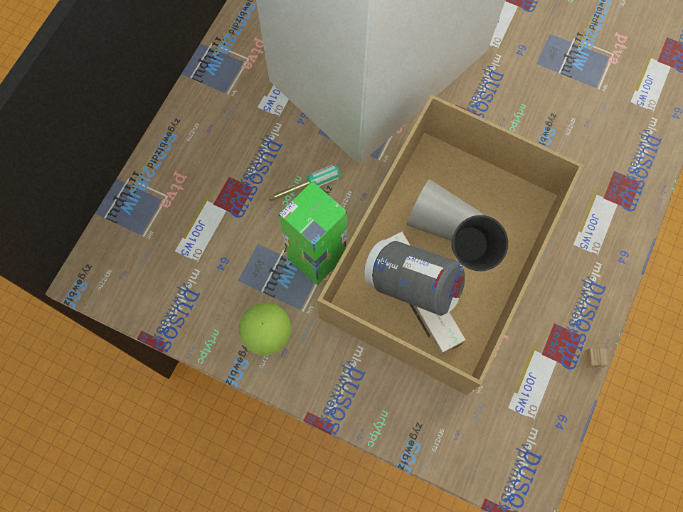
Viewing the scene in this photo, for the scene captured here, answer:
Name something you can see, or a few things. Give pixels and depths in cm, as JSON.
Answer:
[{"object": "box", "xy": [314, 232], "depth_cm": 98.3}, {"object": "screwdriver", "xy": [315, 176], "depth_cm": 120.7}]

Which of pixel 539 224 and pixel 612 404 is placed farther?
pixel 612 404

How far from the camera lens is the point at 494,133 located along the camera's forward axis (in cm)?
114.8

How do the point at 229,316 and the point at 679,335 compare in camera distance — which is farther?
the point at 679,335

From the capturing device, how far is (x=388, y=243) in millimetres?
1082

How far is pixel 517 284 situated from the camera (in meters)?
1.140

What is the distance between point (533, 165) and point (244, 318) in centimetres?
52.5

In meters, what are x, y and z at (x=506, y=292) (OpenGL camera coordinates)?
(0.268, -0.059, -1.171)

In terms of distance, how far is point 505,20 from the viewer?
1.329 meters

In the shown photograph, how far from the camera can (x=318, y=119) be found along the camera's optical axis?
4.052 feet

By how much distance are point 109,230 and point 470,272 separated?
0.601 m

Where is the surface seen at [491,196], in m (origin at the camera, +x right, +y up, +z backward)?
(0.253, 0.100, -1.221)

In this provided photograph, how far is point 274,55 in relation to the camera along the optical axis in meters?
1.174

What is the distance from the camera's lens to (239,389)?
112.6cm

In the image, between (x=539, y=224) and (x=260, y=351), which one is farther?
(x=539, y=224)

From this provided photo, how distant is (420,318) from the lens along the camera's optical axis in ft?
3.726

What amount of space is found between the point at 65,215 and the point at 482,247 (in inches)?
25.50

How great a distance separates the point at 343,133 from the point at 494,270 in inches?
13.18
